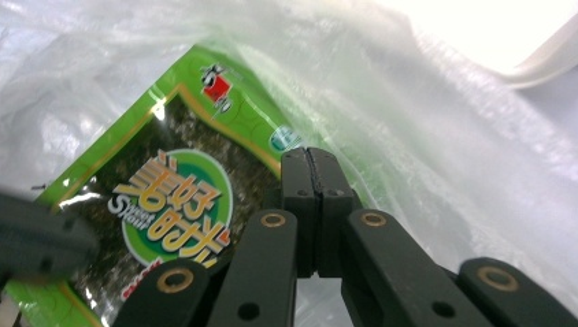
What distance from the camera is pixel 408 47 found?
0.145 metres

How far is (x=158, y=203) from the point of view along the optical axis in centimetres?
12.7

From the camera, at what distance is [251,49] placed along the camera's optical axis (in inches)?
6.29

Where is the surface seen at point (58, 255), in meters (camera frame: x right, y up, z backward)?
(-0.069, -0.028, -0.089)

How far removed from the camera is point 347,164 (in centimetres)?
12.8

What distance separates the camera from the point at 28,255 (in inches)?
3.29

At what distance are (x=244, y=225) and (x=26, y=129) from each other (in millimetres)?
155

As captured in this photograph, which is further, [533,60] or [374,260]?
[533,60]

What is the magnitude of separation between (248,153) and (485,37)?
124 mm

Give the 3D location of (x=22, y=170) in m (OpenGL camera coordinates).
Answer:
(-0.147, -0.004, -0.163)

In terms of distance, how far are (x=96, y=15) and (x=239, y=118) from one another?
0.148 m

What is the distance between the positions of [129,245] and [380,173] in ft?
0.360

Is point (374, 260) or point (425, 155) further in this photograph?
point (425, 155)

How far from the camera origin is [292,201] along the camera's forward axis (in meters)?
0.078

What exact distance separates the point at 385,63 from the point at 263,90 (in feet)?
0.199

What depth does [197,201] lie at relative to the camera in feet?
0.404

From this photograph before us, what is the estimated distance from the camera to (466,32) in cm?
14.3

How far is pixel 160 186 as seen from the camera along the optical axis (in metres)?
0.128

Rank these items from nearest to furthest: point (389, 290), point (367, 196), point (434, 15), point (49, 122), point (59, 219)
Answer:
point (389, 290)
point (59, 219)
point (367, 196)
point (434, 15)
point (49, 122)

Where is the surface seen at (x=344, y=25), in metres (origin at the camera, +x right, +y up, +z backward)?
(0.029, 0.073, -0.156)

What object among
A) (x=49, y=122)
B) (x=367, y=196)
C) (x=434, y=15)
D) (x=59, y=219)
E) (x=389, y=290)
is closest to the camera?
(x=389, y=290)

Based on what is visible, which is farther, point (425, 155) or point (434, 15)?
point (434, 15)

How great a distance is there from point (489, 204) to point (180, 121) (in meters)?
0.134
